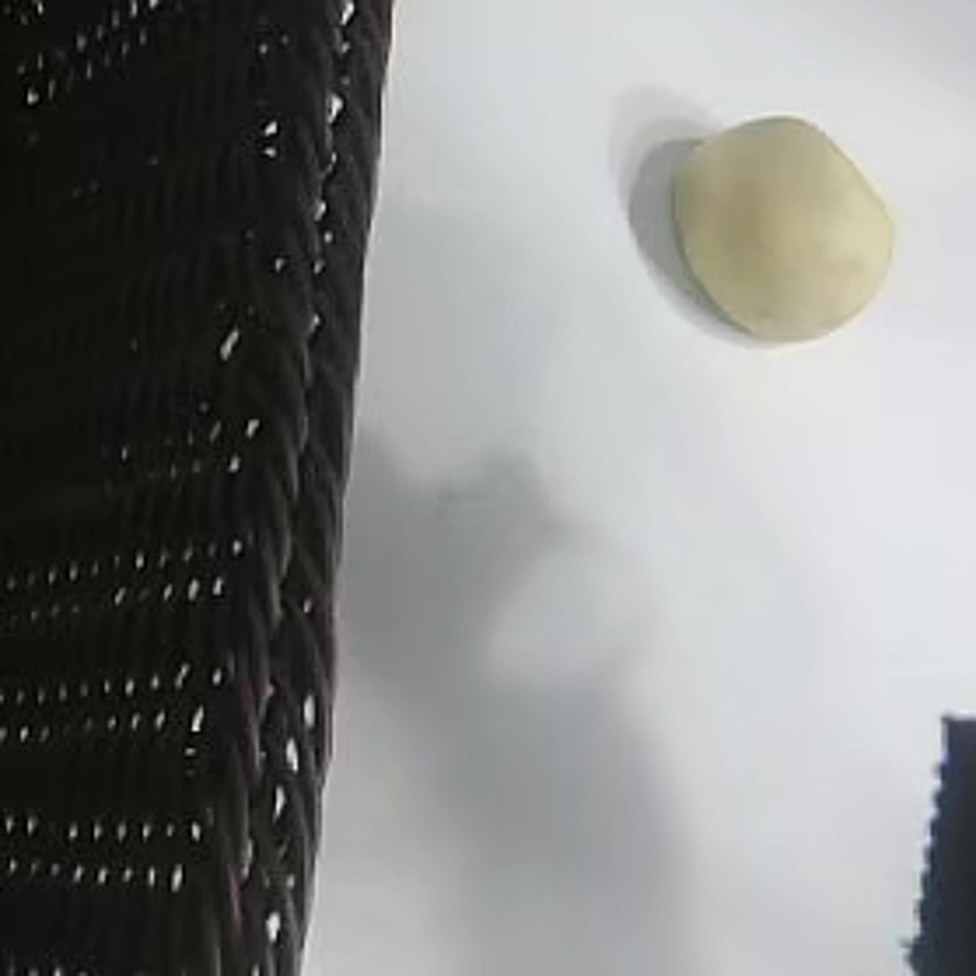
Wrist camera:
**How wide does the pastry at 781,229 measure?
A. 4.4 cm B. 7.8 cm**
B

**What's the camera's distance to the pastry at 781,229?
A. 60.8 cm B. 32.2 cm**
A

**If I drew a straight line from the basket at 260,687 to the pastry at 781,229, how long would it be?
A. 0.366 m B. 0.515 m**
A

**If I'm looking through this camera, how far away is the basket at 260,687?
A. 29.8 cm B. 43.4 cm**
A

